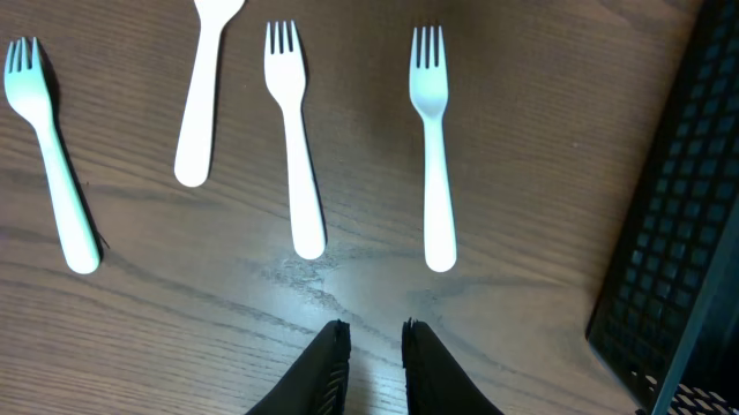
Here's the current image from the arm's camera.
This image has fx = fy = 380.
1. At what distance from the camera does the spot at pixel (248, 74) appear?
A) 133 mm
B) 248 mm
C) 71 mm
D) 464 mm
B
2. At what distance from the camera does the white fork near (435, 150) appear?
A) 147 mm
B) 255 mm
B
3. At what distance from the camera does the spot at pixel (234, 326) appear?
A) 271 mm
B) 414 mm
A
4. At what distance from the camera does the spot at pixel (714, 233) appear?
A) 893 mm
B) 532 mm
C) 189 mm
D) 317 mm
C
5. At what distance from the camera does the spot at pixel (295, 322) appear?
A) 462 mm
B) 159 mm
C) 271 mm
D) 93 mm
C
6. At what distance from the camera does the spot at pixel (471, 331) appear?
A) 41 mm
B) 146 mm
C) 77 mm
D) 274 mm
D
